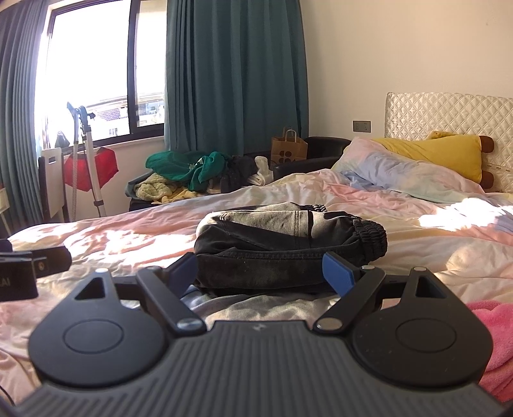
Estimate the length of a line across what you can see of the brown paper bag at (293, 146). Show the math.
Physical span ≈ 28.2 cm
Endpoints: (271, 146), (307, 146)
Apparent span = 307 − 271 = 36 px
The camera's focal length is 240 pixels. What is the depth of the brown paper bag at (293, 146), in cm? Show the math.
Distance = focal length × physical span / apparent span = 240 × 28.2 / 36 = 188.0 cm
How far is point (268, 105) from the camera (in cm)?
198.9
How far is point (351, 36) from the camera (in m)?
1.413
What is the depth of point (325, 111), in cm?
195.0
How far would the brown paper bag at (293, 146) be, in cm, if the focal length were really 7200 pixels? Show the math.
Distance = focal length × physical span / apparent span = 7200 × 28.2 / 36 = 5640.0 cm
